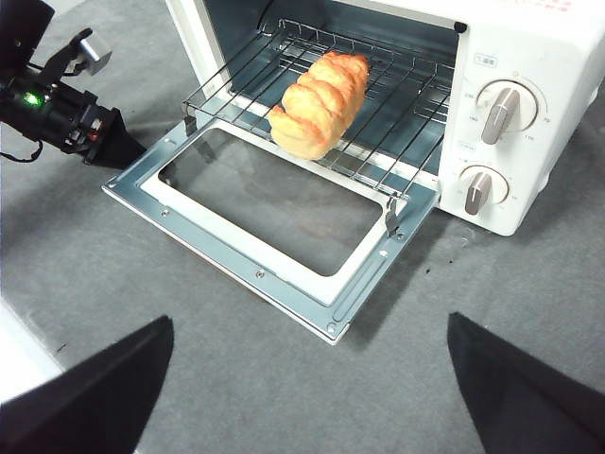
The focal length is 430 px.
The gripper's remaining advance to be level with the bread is 26.2 centimeters.
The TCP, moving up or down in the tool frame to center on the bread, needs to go 4.9 centimeters up.
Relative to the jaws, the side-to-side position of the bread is 0.8 centimeters to the right.
